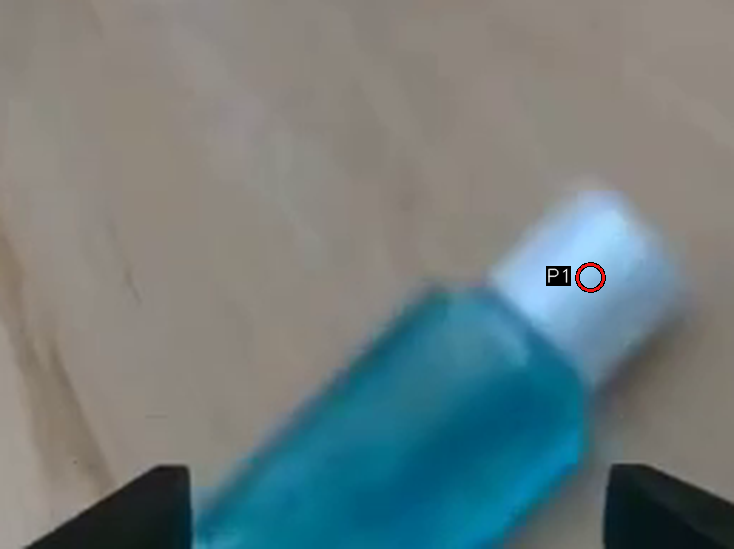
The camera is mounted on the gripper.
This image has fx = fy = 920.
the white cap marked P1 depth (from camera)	14 centimeters
